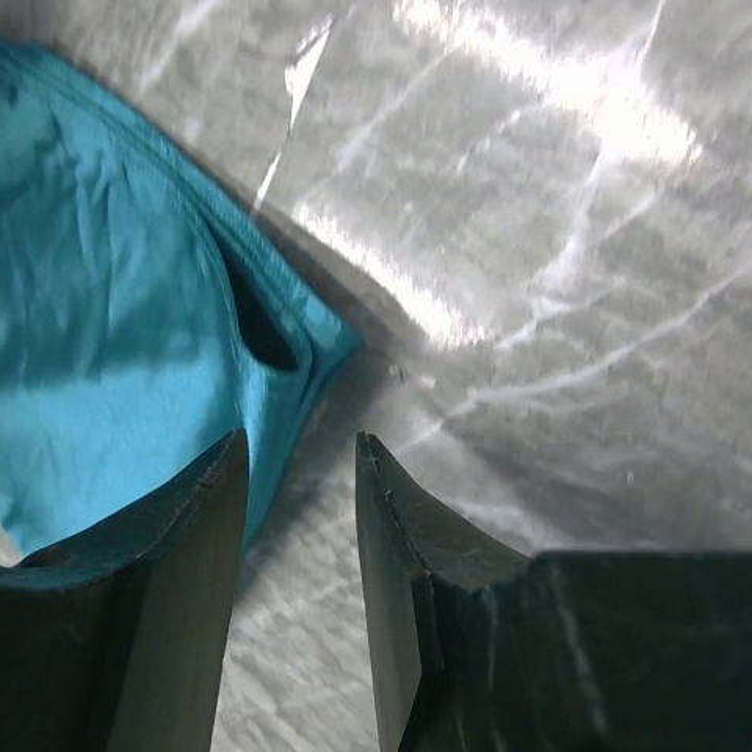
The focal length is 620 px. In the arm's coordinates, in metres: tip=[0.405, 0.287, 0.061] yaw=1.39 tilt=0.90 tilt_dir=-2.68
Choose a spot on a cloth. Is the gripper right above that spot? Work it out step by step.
Cloth: at (122, 320)
Going straight down, the gripper lands at: (392, 411)
Error right in the image ~ -0.119 m
Error up in the image ~ 0.020 m
Image right, in the arm's axes = (cos(yaw), sin(yaw)) = (cos(1.39), sin(1.39)) = (0.180, 0.984)
Image up, in the arm's axes = (-sin(yaw), cos(yaw)) = (-0.984, 0.180)
Move = error right * image right + error up * image up = -0.119 * (0.180, 0.984) + 0.020 * (-0.984, 0.180) = (-0.041, -0.113) m
Goal = tip + move = (0.405, 0.287) + (-0.041, -0.113) = (0.364, 0.174) m
Length of the move = sqrt((-0.041)**2 + (-0.113)**2) = 0.120 m
Lined up (within 0.02 m)? 0.120 >= 0.02, so no
